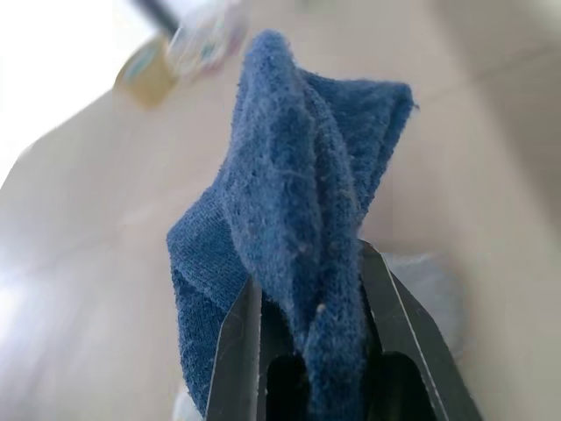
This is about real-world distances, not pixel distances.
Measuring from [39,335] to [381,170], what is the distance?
1.482 feet

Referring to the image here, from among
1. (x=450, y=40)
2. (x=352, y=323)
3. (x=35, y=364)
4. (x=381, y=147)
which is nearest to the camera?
(x=352, y=323)

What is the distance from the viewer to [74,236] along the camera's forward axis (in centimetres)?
46.8

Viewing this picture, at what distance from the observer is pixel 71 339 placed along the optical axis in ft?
1.163

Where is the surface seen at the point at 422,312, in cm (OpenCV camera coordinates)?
(2.8, 1.9, 6.6)

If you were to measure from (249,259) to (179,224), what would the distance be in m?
0.053

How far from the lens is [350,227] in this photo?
0.209 feet

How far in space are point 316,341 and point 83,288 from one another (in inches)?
16.09

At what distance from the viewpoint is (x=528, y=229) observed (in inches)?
7.28

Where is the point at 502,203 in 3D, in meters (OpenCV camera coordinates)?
(0.131, -0.004, 0.198)

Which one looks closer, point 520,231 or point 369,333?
point 369,333

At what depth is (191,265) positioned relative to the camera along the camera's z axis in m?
0.104

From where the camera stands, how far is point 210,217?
108 millimetres

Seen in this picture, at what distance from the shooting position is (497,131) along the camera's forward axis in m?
0.221

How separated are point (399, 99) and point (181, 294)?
84 mm

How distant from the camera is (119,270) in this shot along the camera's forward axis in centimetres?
37.0

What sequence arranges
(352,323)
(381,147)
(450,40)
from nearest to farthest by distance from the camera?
1. (352,323)
2. (381,147)
3. (450,40)

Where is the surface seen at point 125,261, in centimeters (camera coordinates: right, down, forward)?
(-16.2, 5.5, 37.3)

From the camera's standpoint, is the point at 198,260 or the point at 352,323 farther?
the point at 198,260

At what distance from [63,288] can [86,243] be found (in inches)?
2.38

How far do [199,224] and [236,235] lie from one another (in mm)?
36

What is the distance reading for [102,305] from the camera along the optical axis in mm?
355

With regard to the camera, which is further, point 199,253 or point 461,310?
point 461,310
